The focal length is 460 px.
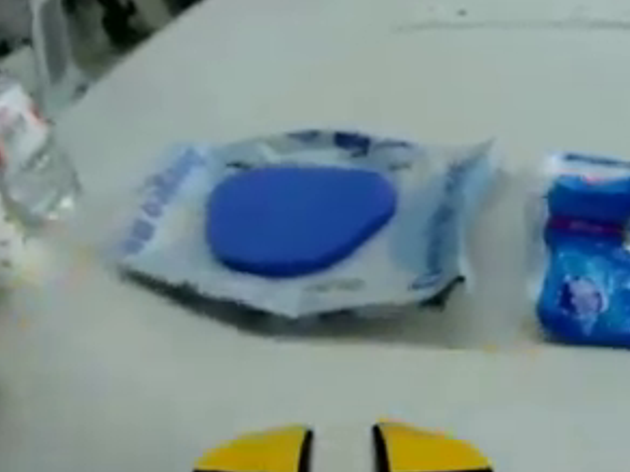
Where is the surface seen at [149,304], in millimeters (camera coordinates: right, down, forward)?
(-89, 38, 234)

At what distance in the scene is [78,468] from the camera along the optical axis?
0.173 meters

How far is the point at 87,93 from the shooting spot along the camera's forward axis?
573mm

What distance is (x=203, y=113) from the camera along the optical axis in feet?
1.245

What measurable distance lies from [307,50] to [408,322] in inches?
12.31

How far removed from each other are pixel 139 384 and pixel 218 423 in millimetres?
51

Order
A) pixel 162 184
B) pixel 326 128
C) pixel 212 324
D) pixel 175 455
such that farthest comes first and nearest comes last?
pixel 326 128
pixel 162 184
pixel 212 324
pixel 175 455

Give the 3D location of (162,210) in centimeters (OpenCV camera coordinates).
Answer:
(-9.3, -1.6, 26.9)

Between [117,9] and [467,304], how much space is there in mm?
4548

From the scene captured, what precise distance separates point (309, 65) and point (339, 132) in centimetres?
14.5

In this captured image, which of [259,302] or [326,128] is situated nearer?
[259,302]

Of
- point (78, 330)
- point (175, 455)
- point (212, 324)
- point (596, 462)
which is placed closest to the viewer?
point (596, 462)

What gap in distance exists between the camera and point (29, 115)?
0.297 meters

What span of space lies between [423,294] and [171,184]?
18.3 cm

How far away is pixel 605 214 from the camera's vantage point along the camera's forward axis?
0.155 meters

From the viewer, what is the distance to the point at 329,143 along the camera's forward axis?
0.884 ft

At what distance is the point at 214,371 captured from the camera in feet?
0.631

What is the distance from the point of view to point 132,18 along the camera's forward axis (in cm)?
371.4

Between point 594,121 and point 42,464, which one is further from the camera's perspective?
point 594,121

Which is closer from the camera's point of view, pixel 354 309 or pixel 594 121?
pixel 354 309

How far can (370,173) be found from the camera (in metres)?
0.235

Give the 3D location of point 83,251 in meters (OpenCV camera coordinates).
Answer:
(-0.163, 0.011, 0.293)

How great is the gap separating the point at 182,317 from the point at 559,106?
24.8cm
